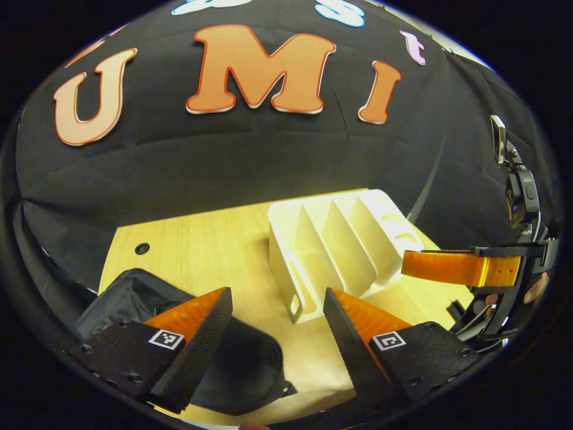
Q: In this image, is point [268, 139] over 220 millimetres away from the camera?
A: yes
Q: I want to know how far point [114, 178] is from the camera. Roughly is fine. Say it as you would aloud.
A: three hundred ninety-eight millimetres
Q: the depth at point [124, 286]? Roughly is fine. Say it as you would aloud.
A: two hundred ninety-three millimetres
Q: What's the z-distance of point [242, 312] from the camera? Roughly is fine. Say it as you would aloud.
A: three hundred sixty-three millimetres
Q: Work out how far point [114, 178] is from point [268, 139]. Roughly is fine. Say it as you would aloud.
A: five hundred two millimetres
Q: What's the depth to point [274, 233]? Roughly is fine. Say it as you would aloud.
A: three hundred fifty-two millimetres
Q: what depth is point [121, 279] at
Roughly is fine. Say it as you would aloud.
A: three hundred six millimetres
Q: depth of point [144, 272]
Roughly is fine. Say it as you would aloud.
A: three hundred fifty-five millimetres
